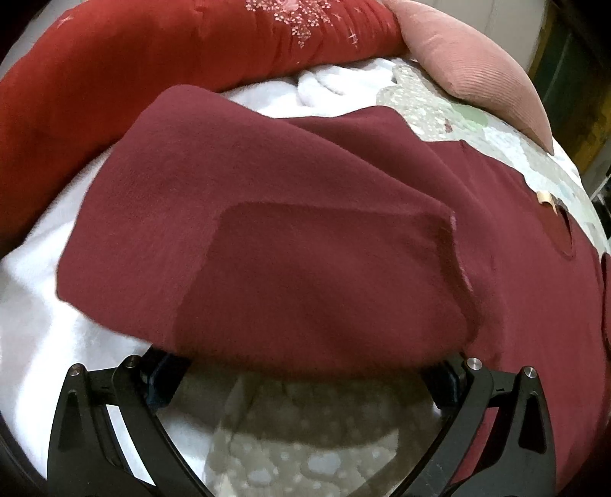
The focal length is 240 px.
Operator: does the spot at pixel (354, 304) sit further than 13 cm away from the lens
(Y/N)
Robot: N
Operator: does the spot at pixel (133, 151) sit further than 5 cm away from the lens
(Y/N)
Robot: Y
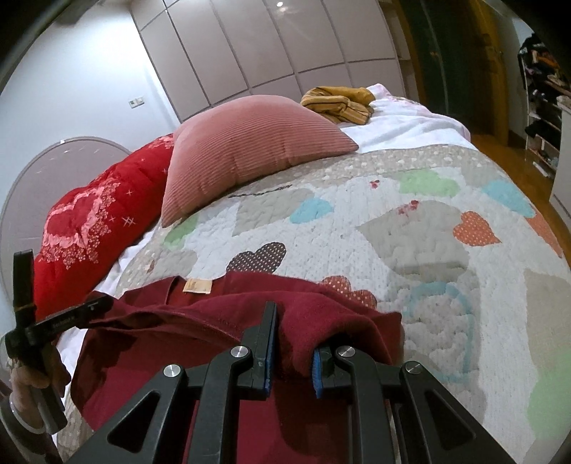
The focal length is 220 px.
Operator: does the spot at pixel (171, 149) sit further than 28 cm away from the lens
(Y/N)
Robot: Y
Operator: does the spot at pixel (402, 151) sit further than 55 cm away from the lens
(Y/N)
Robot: N
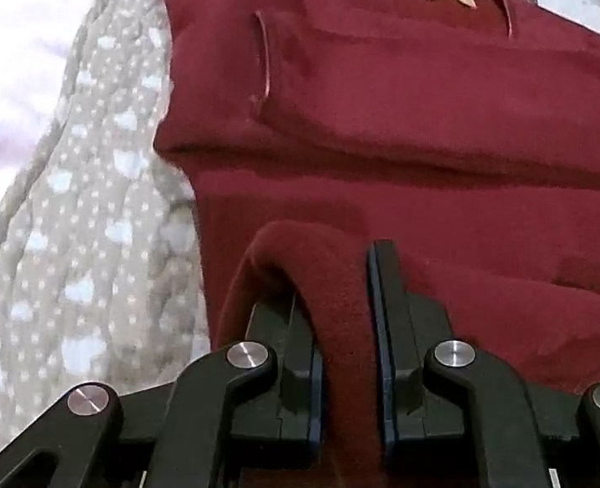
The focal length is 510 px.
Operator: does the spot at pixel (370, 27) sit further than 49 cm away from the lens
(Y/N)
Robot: N
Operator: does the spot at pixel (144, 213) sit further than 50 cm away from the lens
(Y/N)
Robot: N
